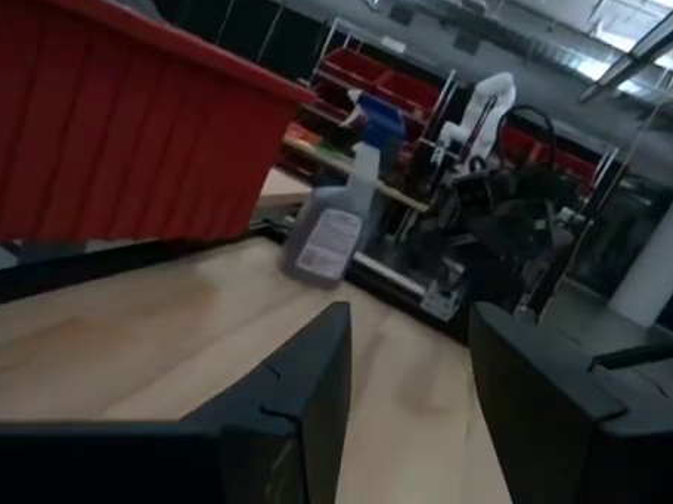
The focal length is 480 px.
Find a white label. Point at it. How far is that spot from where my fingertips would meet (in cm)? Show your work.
Where the fingertips would meet: pixel (415, 327), depth ≈ 11.0 cm
White label: pixel (332, 239), depth ≈ 66.9 cm
Ahead = object depth - fingertip depth = 66.9 - 11.0 = 55.9 cm
Right of the fingertips ≈ -6.4 cm
Down from the fingertips ≈ -2.5 cm
Straight-line distance = √(ahead² + right² + down²) = √(55.9² + (-6.4)² + (-2.5)²) = 56.3 cm
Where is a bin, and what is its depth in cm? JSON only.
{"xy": [90, 128], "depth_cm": 37.7}
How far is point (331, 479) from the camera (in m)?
0.08
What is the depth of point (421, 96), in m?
4.77
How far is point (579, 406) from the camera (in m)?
0.06
